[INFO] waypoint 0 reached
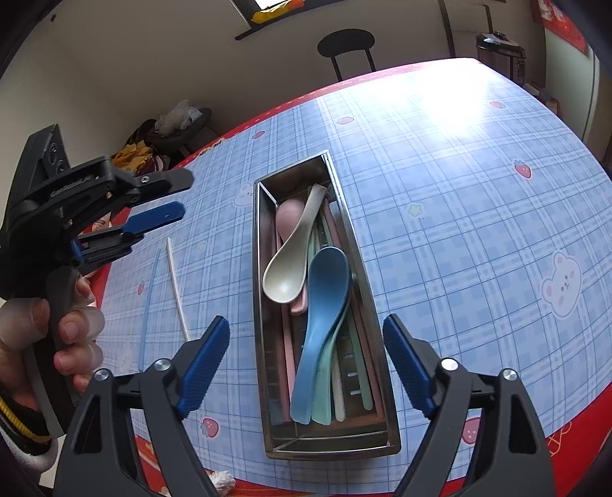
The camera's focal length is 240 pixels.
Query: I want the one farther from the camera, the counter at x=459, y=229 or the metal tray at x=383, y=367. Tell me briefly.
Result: The counter is the farther one.
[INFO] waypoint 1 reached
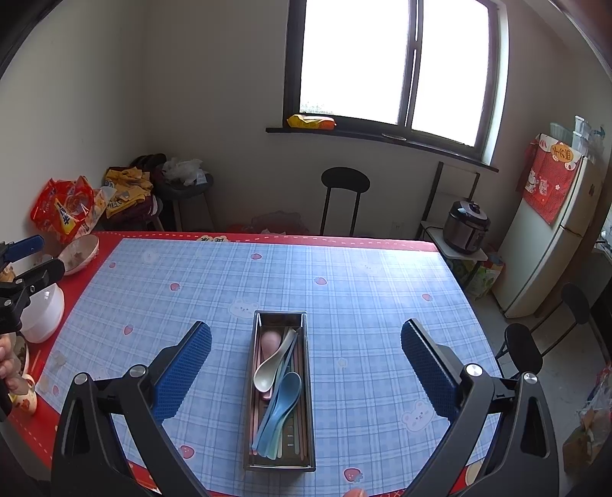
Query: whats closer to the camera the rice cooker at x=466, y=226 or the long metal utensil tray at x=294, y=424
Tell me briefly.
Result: Going with the long metal utensil tray.
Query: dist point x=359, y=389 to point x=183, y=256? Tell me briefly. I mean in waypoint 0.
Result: It's about 31.0 centimetres.
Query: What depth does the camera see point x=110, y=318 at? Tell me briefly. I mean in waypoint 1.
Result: About 40.1 centimetres from the camera.
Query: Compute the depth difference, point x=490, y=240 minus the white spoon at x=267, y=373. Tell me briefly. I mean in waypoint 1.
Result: by 122.5 centimetres
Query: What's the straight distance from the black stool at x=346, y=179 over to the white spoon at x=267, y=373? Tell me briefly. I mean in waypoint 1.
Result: It comes to 100.4 centimetres.
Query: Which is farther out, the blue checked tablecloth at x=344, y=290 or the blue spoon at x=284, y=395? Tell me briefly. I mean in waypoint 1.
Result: The blue checked tablecloth lies farther out.
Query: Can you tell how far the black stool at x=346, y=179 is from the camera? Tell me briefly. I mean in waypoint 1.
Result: Roughly 113.0 centimetres.
